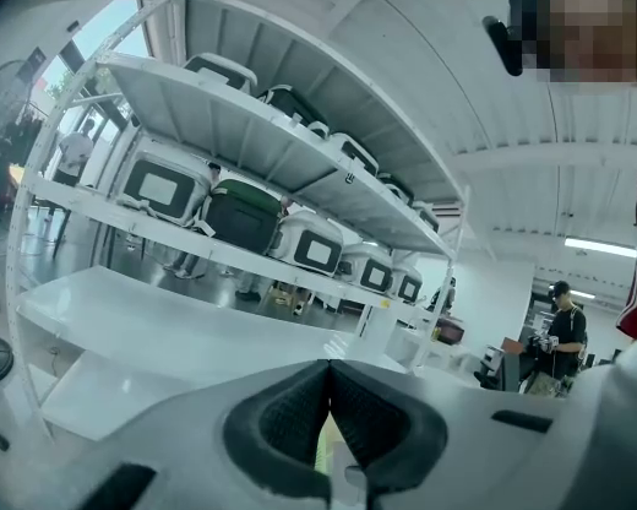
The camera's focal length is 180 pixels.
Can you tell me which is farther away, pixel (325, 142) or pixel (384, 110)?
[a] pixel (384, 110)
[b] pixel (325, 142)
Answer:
[a]
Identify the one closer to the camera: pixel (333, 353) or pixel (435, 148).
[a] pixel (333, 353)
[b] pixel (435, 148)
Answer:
[a]
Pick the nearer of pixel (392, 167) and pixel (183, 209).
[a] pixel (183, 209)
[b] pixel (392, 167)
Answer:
[a]
